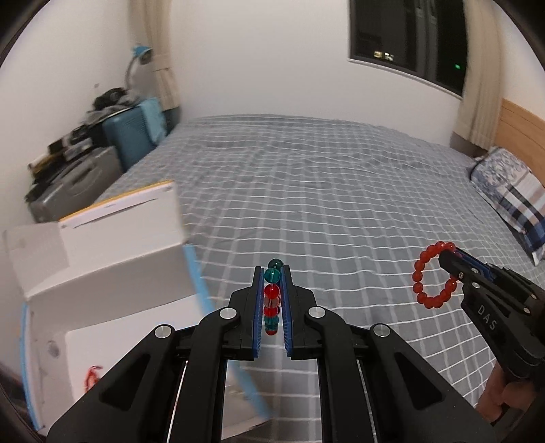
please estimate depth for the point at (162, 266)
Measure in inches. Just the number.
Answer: 10.2
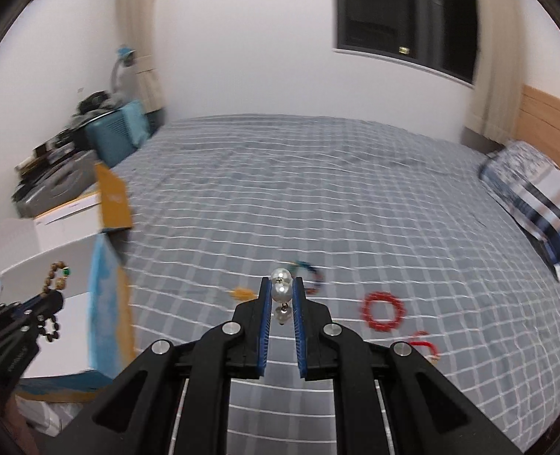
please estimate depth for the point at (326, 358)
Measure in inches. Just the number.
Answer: 2.5
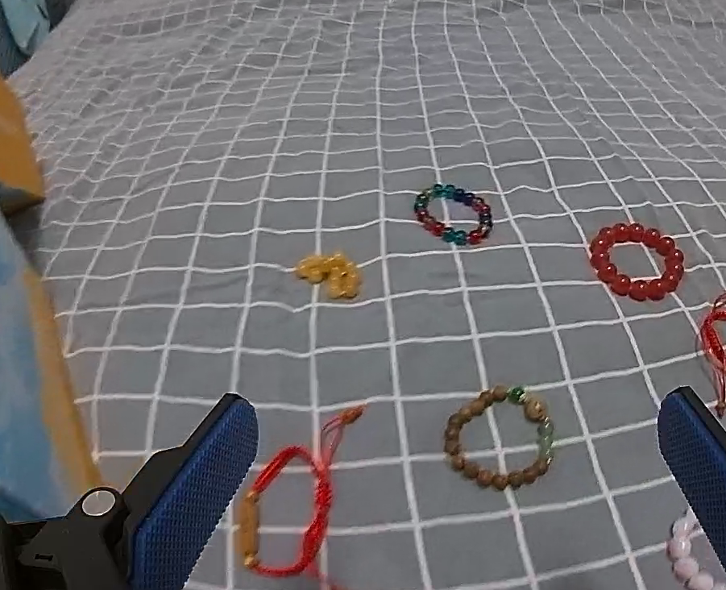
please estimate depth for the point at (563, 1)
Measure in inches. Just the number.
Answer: 28.6
